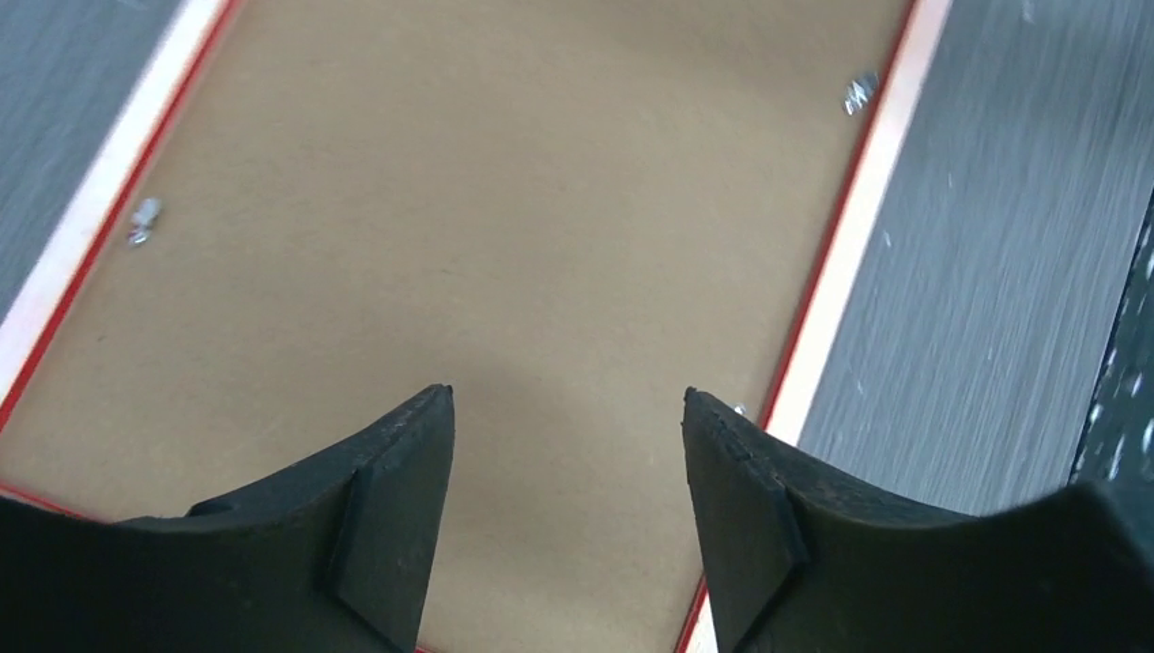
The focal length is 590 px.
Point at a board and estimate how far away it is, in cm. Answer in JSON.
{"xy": [478, 204], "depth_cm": 27.8}
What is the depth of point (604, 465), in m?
0.276
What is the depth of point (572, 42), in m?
0.290
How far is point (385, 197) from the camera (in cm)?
27.5
